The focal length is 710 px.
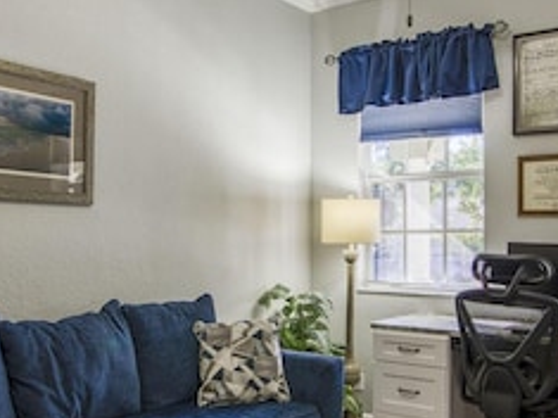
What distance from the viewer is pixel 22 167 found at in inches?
120

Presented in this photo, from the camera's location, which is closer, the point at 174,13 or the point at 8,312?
the point at 8,312

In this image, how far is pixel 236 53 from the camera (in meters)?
4.20

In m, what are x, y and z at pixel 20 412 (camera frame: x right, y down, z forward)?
(-0.97, 0.76, 2.60)

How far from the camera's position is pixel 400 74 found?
4.35 metres

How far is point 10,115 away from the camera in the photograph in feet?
9.85

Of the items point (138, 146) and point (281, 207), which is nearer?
point (138, 146)

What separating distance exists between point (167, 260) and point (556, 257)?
1999mm

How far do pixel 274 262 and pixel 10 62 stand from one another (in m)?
2.07

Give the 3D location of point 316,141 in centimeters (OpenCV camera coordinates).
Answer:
(25, -45, 477)

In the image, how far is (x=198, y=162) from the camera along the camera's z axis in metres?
3.93

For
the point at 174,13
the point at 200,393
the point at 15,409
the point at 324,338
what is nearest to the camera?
the point at 15,409

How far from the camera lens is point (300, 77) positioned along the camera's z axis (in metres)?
4.73

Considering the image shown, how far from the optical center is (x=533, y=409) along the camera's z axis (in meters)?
3.07

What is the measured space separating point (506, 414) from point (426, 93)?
196cm

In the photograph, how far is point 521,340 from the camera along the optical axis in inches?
122

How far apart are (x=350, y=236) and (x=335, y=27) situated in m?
1.52

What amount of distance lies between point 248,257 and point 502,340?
1649 millimetres

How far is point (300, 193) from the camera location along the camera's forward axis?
15.4ft

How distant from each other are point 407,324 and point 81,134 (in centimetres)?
191

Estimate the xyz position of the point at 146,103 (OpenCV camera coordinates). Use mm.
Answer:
(-681, -537, 3629)

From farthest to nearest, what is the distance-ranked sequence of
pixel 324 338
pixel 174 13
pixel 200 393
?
pixel 324 338, pixel 174 13, pixel 200 393
